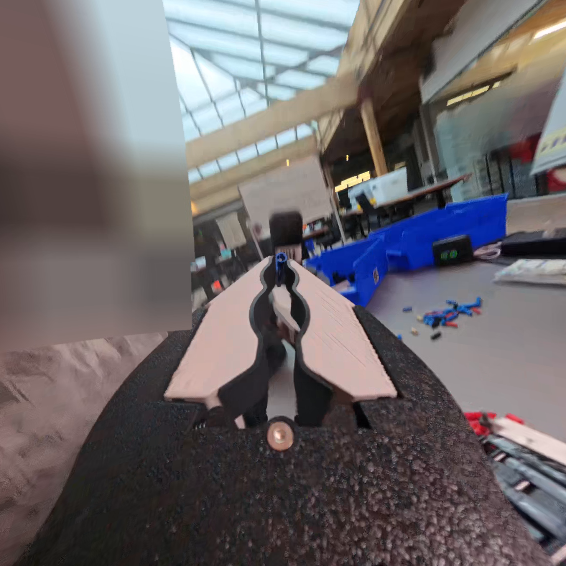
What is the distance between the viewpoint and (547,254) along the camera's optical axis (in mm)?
449

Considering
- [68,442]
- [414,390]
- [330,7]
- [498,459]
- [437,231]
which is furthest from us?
[330,7]

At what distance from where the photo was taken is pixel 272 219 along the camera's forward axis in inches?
12.54

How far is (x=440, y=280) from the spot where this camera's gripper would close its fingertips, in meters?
0.486

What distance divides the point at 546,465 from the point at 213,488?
18.2 centimetres

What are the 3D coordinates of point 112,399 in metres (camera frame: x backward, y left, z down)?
(-0.063, 0.045, 0.031)

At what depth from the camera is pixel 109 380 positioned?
233 mm

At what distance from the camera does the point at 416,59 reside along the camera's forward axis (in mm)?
4686

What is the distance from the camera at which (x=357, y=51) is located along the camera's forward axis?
15.455 ft

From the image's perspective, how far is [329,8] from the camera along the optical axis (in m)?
4.465

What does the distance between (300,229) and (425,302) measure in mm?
288

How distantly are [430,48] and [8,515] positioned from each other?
710.7 cm

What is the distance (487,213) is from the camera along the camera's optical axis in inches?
23.46

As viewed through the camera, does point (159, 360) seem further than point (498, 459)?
No

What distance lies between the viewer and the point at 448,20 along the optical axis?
4047mm

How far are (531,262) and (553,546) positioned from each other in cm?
47.4

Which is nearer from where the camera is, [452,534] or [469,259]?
[452,534]

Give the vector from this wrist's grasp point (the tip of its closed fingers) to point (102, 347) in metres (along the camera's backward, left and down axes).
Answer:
(-0.087, 0.182, 0.080)

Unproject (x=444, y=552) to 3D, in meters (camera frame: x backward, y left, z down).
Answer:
(-0.038, -0.026, 0.043)

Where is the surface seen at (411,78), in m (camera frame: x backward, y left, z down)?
(-4.977, -2.685, -4.285)

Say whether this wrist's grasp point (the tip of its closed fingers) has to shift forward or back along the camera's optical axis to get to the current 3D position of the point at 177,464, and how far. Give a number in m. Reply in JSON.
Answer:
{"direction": "back", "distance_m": 0.106}

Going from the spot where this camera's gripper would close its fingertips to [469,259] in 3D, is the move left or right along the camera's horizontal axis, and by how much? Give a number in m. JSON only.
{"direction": "right", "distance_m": 0.419}

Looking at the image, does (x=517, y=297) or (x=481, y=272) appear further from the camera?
(x=481, y=272)

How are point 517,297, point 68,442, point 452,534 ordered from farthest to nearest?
point 517,297 > point 68,442 > point 452,534

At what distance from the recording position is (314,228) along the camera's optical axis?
3.217m

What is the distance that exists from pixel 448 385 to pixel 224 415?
283mm

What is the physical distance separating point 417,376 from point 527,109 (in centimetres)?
570.1
